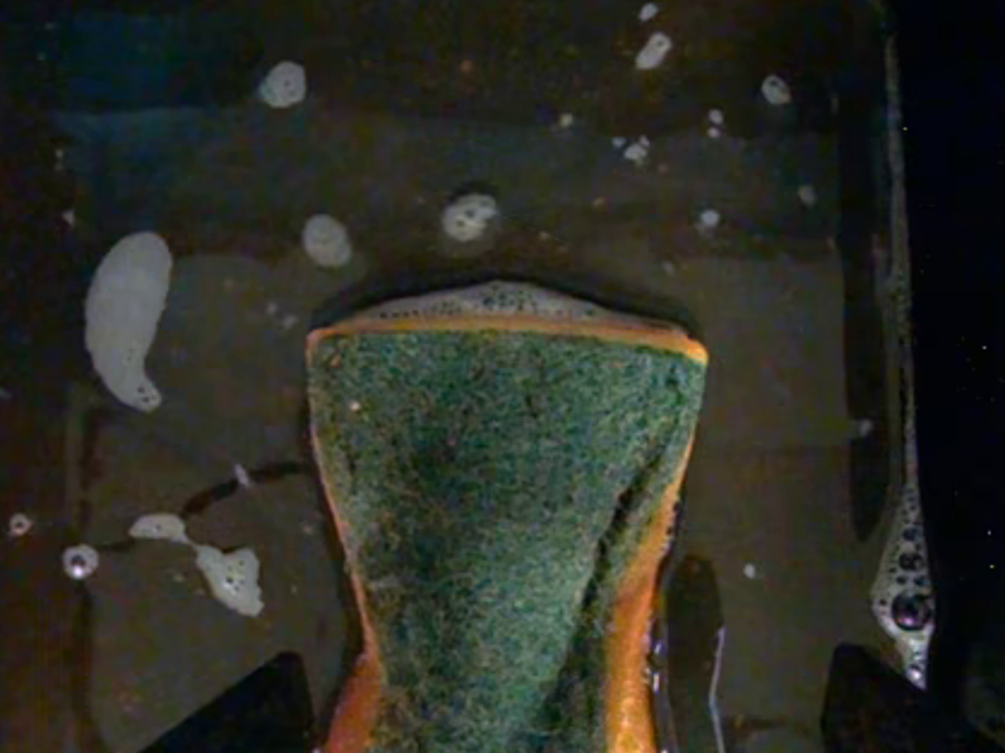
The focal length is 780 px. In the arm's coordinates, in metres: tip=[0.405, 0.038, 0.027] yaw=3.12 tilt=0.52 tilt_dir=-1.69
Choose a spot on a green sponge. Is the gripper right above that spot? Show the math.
Green sponge: at (501, 537)
Spot straight below the gripper: (565, 684)
Gap right in the picture ≈ -0.008 m
Gap up in the picture ≈ 0.019 m
Picture right, in the arm's axes = (cos(yaw), sin(yaw)) = (cos(3.12), sin(3.12)) = (-1.000, 0.022)
Picture up, in the arm's axes = (-sin(yaw), cos(yaw)) = (-0.022, -1.000)
Move = gap right × picture right + gap up × picture up = -0.008 × (-1.000, 0.022) + 0.019 × (-0.022, -1.000) = (0.008, -0.019) m
Goal = tip + move = (0.405, 0.038) + (0.008, -0.019) = (0.413, 0.019) m
Distance to move = √(0.008² + (-0.019)²) = 0.021 m
Lined up (within 0.02 m)? 0.021 ≥ 0.02, so no
